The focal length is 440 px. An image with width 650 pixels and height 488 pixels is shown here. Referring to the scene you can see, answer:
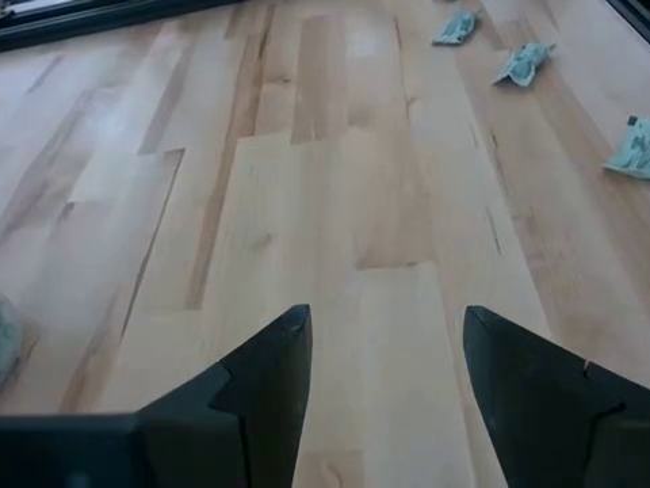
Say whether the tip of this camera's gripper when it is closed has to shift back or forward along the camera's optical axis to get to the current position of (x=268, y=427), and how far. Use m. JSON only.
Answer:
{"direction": "back", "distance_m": 0.040}

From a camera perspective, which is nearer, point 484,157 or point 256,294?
point 256,294

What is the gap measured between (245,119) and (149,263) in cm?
14.6

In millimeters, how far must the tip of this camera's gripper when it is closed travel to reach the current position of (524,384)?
40

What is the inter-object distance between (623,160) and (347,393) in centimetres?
20.2

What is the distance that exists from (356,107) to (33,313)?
25.7 centimetres

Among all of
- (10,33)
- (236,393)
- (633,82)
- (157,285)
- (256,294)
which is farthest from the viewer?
(10,33)

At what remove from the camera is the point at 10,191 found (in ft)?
1.201

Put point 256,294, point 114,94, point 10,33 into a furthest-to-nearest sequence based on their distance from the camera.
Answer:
point 10,33, point 114,94, point 256,294

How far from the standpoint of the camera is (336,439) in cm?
18.4

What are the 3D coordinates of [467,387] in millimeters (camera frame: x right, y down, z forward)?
(62, 62, 186)

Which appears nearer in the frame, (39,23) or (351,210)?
(351,210)

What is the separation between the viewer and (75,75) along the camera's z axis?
0.487 m

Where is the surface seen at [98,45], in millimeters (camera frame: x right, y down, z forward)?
(-266, -233, 529)

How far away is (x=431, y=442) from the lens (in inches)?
6.89

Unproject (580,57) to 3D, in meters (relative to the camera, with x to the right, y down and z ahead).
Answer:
(0.193, -0.140, 0.319)

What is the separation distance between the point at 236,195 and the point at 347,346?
14.1cm

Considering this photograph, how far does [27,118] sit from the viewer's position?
0.445m

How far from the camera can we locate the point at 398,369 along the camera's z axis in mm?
198

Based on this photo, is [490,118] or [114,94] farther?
[114,94]

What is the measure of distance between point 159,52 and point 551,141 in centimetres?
41.2

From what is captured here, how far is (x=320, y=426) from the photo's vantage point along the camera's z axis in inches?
7.47

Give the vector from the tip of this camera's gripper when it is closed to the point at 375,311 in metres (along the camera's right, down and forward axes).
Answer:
(0.010, 0.014, 0.112)

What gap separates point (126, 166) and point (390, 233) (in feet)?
0.745

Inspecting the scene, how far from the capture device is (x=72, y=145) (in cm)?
39.2

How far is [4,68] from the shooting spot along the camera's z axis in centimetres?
54.3

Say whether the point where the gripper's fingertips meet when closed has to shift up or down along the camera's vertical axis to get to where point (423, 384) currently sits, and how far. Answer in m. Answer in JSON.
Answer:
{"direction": "down", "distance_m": 0.042}
